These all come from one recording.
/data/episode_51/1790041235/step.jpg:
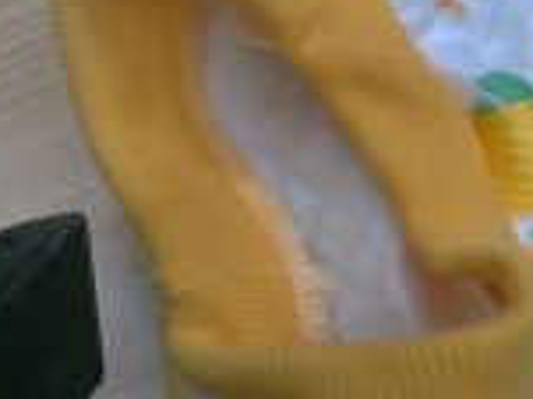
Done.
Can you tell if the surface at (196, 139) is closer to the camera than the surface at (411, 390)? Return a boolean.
False
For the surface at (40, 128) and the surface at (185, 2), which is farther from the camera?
surface at (40, 128)
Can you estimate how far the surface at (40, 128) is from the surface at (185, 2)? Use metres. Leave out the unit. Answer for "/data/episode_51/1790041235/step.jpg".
0.057
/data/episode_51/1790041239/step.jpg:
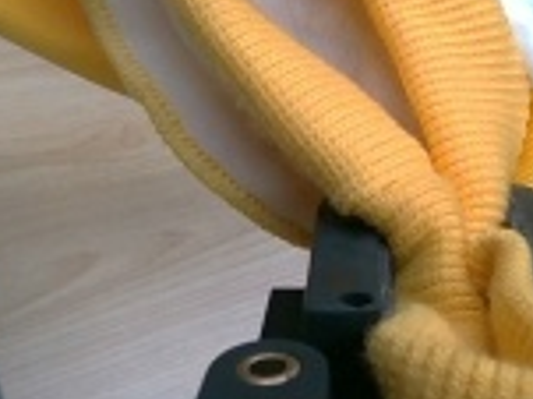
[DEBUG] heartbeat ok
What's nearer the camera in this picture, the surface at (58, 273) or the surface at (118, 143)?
surface at (58, 273)
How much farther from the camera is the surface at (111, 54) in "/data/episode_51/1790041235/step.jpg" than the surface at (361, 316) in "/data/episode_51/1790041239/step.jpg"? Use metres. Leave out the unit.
0.041
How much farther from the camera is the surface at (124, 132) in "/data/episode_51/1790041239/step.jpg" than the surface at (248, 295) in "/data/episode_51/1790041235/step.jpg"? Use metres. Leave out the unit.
0.235
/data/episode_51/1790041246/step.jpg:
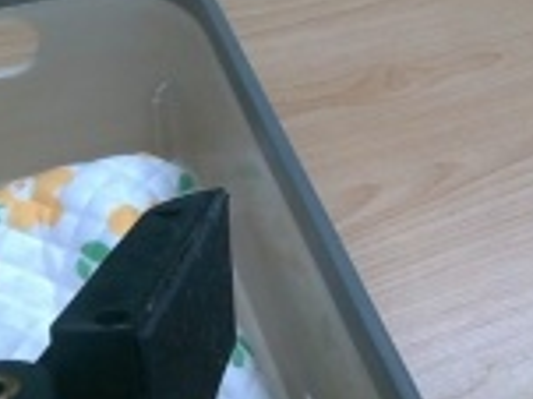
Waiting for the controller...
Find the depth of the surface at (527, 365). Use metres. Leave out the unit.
0.261
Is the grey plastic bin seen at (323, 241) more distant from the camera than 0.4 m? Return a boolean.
False
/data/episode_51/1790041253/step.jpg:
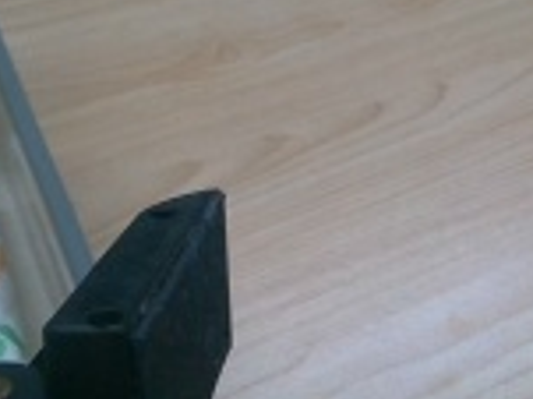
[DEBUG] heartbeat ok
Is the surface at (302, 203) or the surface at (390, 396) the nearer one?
surface at (390, 396)
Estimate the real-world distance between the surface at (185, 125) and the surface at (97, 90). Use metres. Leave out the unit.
0.042
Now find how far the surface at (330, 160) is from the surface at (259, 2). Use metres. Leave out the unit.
0.106
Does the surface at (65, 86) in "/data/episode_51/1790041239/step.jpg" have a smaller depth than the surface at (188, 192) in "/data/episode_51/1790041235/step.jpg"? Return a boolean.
False
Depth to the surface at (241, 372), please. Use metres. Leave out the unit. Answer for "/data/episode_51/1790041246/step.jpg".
0.218
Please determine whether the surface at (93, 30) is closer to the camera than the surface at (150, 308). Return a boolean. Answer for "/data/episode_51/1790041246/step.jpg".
False
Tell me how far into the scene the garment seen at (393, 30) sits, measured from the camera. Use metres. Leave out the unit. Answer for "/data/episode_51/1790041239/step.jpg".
0.105
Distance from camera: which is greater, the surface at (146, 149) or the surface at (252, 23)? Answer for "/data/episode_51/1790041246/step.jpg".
surface at (252, 23)
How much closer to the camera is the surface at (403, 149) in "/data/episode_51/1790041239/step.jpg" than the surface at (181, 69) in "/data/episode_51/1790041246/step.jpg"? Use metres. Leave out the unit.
0.180
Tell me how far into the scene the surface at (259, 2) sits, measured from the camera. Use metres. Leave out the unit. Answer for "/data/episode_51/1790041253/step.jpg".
0.369
